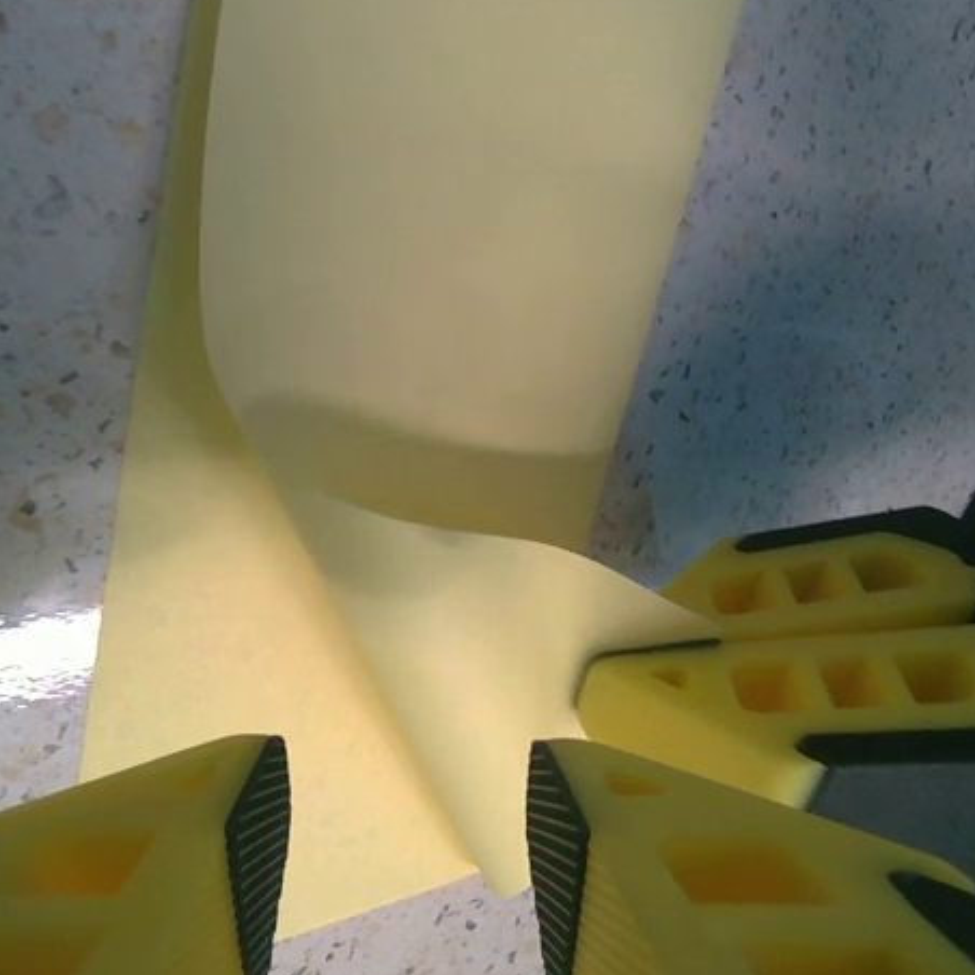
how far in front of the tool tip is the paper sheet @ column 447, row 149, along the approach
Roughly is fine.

7 cm from the fingertips.

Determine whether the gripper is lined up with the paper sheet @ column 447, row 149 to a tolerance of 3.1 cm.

nope

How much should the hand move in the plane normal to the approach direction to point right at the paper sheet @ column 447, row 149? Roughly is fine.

It's 1 cm right and 6 cm up.

